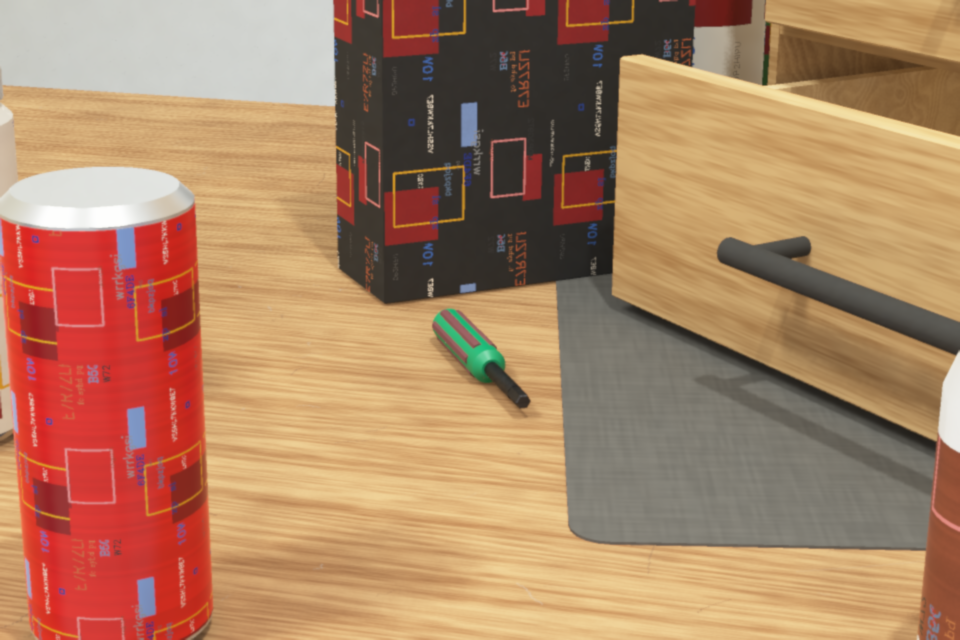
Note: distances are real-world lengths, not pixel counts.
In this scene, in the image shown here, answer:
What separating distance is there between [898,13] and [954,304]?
0.17m

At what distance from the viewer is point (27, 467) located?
48.1cm

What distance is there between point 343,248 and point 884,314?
321 mm

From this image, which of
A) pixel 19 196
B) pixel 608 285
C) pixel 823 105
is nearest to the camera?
pixel 19 196

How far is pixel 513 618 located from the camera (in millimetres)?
524

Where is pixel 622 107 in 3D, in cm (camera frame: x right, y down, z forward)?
(6.2, -9.3, 76.6)

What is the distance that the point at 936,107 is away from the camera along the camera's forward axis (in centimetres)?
86.0

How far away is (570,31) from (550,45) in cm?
1.2

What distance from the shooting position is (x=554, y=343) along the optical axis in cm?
75.8

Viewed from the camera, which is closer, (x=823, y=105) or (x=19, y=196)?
(x=19, y=196)

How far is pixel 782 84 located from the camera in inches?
31.94

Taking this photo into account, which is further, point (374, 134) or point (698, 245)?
point (374, 134)

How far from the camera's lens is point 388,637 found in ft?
1.68

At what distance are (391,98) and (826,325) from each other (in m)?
0.22

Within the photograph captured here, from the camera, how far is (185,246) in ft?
1.54

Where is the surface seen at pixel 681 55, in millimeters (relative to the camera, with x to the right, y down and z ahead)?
(96, -126, 831)

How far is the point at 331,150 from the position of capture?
3.600 ft
